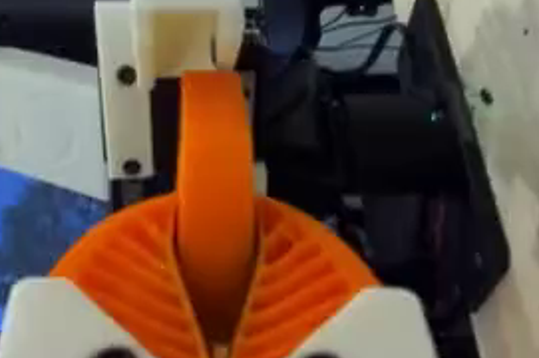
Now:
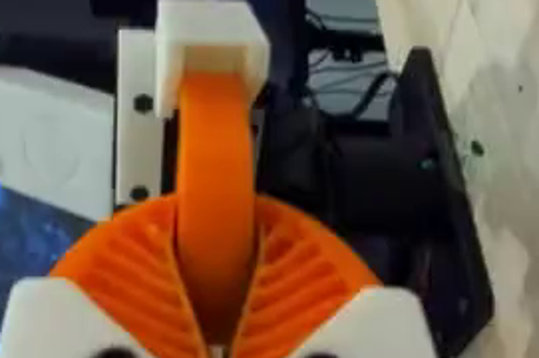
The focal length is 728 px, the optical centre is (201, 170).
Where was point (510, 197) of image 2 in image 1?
[520, 146]
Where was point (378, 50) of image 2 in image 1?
[388, 2]
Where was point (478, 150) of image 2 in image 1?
[487, 98]
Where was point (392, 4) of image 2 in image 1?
out of view
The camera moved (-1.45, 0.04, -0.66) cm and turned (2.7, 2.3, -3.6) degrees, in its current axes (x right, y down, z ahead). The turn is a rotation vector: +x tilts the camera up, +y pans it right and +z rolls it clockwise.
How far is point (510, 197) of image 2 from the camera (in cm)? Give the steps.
In image 1: (520, 146)
Lens distortion: small
Corrected for the turn = (520, 146) rotated by (-2.7, -2.3, 3.6) degrees = (486, 199)
Disparity in x = 486 − 510 = -24 px
Pixels from centre = 486 − 201 = 285 px
Depth = (focal length × move right − pixels from centre × move ahead) ÷ disparity = (728 × (-1.45) − 285 × (-0.66)) ÷ (-24) = (-1055.6 − (-188.1)) ÷ (-24) = -867.5 ÷ (-24) = 36.1 cm
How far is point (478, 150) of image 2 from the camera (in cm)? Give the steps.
In image 1: (487, 98)
Lens distortion: small
Corrected for the turn = (487, 98) rotated by (-2.7, -2.3, 3.6) degrees = (456, 150)
Disparity in x = 456 − 478 = -22 px
Pixels from centre = 456 − 201 = 255 px
Depth = (focal length × move right − pixels from centre × move ahead) ÷ disparity = (728 × (-1.45) − 255 × (-0.66)) ÷ (-22) = (-1055.6 − (-168.3)) ÷ (-22) = -887.3 ÷ (-22) = 40.3 cm
